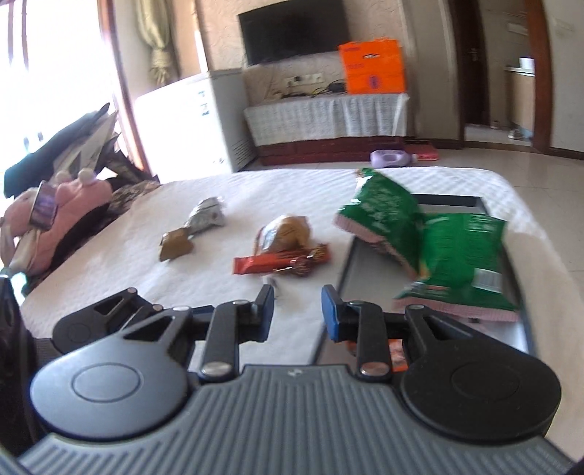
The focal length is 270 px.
The distance between the camera and the point at 294,286 comes out to 30 cm.
In the real scene, the point at 434,169 and the point at 101,56 are separated by 280 cm, point to point.
In this image, the depth of the point at 316,435 is roughly 4 cm.
Comparing the point at 434,169 with the point at 106,134, the nearer to the camera is the point at 434,169.
